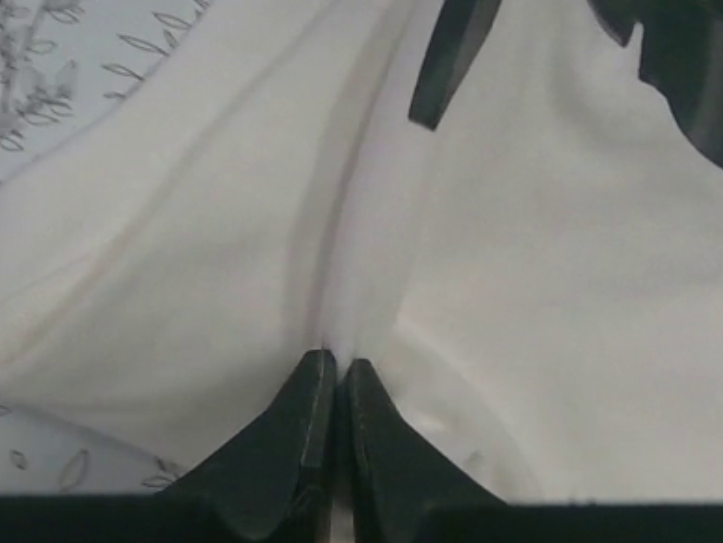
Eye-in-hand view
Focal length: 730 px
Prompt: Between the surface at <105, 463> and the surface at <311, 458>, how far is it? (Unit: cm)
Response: 7.7 centimeters.

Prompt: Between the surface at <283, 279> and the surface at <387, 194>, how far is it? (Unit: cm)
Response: 3.0 centimeters.

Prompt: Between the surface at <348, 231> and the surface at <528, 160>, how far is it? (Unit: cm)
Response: 4.4 centimeters.

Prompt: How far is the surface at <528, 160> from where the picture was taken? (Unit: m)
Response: 0.167 meters.

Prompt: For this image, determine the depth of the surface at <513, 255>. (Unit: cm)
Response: 16.7 centimeters.

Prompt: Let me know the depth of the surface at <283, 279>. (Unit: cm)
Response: 16.3 centimeters.

